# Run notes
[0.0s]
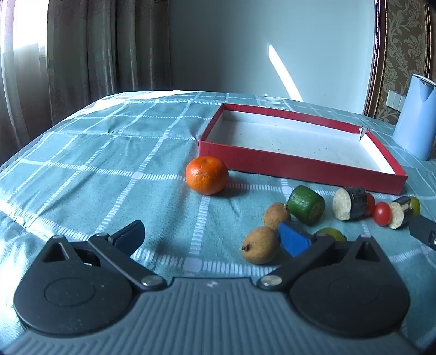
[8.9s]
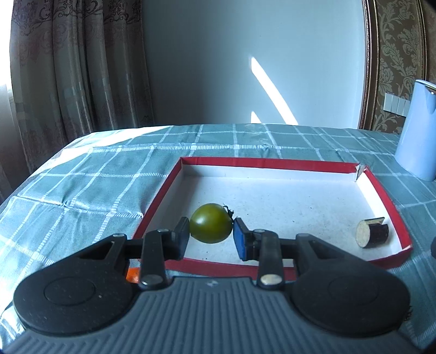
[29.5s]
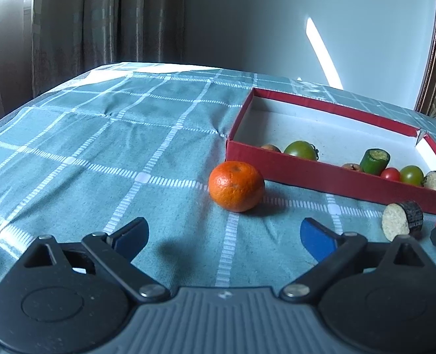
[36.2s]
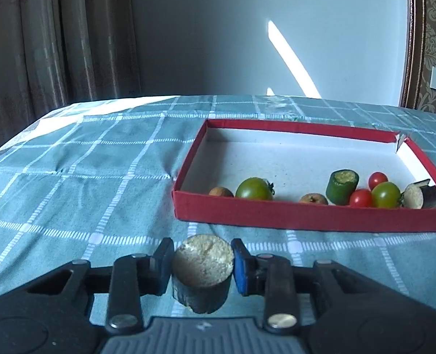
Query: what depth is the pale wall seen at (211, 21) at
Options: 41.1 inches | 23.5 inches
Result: 41.1 inches
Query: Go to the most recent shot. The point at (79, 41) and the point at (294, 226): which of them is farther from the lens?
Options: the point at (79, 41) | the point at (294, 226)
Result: the point at (79, 41)
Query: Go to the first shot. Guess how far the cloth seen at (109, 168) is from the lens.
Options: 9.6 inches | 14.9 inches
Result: 9.6 inches
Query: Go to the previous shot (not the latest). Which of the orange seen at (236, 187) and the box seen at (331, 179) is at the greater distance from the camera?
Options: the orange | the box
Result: the box
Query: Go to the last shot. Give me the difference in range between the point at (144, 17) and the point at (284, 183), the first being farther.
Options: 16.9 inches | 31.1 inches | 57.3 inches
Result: 31.1 inches
